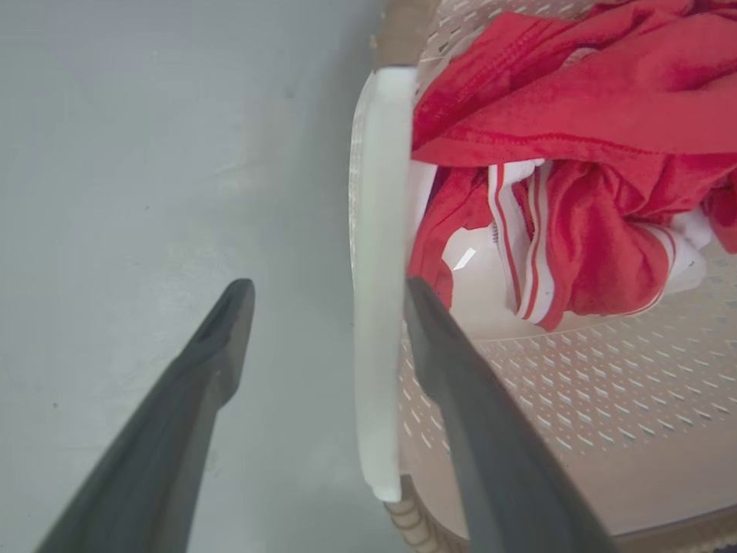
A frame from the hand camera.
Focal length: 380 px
Query: Between pixel <133, 64> and pixel <354, 490>, how much farther out is the latter, in millimetres?
Result: About 128 mm
Query: please estimate depth for pixel <332, 182>
Give it in millimetres.
Result: About 258 mm
Query: Distance from pixel <3, 105> to pixel <354, 490>, in millimetres?
Result: About 402 mm
Query: What depth does the camera see pixel <138, 163> at, in millimetres?
Result: About 239 mm
Query: Measure how far pixel <138, 163> and pixel <663, 474> are from each other. Give it in millimetres.
Result: About 361 mm
Query: Give the 3D distance separating pixel <332, 182> and pixel <133, 64>. Give it in millimetres.
Result: About 146 mm
Query: camera to pixel <663, 474> distance pls
Give it in millimetres.
Result: About 207 mm
Query: Find the distance between pixel <3, 105> and the camera. Give it in millimetres.
Result: About 214 mm
